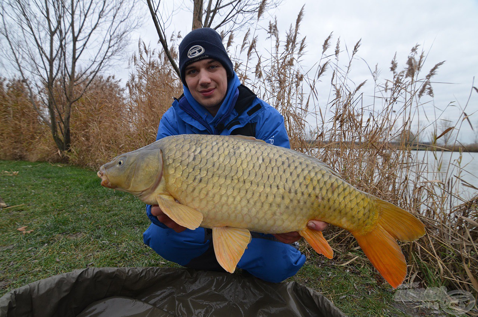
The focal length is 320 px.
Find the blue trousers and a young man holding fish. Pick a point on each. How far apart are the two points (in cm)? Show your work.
Blue trousers: pixel (203, 255), depth ≈ 94.2 cm
Young man holding fish: pixel (222, 117), depth ≈ 92.3 cm
Difference in the image plane ≈ 41.0 cm
Depth difference = 94.2 - 92.3 = 1.9 cm
Total distance = sqrt(difference in the image plane^2 + depth difference^2) = sqrt(41.0^2 + 1.9^2) = 41.0 cm
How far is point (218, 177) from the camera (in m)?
0.67
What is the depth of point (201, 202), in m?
0.67
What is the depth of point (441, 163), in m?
1.15
